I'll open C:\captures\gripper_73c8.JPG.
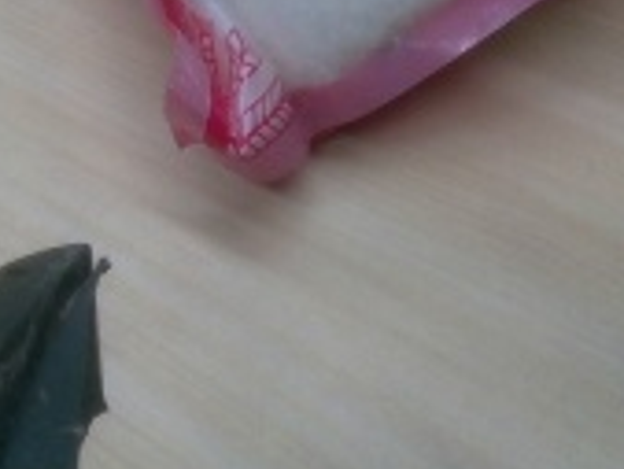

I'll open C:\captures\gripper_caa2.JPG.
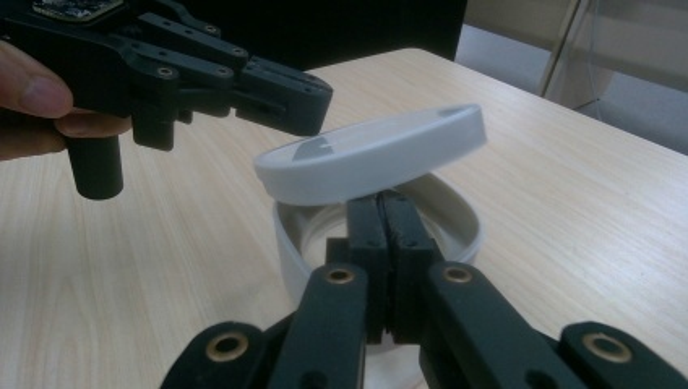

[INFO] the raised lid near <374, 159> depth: 4.1 inches
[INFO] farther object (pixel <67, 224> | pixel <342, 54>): pixel <342, 54>
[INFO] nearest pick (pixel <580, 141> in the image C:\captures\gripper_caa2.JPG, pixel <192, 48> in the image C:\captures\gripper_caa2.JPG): pixel <192, 48> in the image C:\captures\gripper_caa2.JPG
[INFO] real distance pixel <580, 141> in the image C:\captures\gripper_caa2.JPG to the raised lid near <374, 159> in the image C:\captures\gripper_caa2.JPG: 14.4 inches
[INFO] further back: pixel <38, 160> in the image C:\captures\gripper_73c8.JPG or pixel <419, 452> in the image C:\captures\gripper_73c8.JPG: pixel <38, 160> in the image C:\captures\gripper_73c8.JPG
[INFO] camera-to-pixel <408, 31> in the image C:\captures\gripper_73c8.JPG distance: 6.0 inches
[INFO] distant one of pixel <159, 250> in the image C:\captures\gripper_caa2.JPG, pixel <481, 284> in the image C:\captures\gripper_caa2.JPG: pixel <159, 250> in the image C:\captures\gripper_caa2.JPG
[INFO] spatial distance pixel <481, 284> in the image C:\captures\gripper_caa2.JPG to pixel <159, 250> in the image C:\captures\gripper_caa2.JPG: 10.0 inches
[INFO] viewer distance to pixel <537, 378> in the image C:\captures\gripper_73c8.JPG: 5.7 inches
